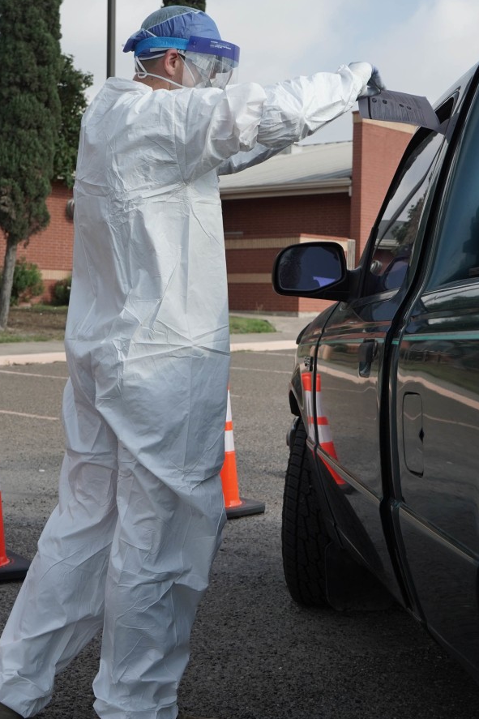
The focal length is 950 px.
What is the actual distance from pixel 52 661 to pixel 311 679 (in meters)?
0.92

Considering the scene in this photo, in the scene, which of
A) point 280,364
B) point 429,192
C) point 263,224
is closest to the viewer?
point 429,192

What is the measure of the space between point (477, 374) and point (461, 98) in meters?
0.97

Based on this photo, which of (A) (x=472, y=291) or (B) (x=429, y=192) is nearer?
(A) (x=472, y=291)

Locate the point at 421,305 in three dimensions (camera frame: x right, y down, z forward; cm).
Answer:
(44, -13, 229)

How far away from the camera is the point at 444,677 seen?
319 centimetres

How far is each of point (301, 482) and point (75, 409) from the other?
1264 mm

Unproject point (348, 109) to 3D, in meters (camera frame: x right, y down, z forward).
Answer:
(0.30, -0.68, 2.59)

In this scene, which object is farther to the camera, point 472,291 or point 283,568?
point 283,568

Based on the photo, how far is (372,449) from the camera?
2559mm

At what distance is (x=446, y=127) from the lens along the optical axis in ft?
8.34

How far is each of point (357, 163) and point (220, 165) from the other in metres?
24.2

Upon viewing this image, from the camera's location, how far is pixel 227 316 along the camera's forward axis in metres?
2.68

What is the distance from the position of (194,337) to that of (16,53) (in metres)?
15.8

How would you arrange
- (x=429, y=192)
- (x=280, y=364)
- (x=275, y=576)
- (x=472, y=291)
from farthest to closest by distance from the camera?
(x=280, y=364), (x=275, y=576), (x=429, y=192), (x=472, y=291)

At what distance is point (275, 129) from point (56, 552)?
1333 mm

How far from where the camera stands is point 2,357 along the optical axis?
13.6 m

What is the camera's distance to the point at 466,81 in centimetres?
250

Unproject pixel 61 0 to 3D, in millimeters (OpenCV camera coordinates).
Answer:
(-3322, -6689, 17706)

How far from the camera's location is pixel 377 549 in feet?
8.72

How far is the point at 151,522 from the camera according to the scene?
2.51m

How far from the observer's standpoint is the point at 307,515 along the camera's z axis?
145 inches

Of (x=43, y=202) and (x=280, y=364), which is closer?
(x=280, y=364)
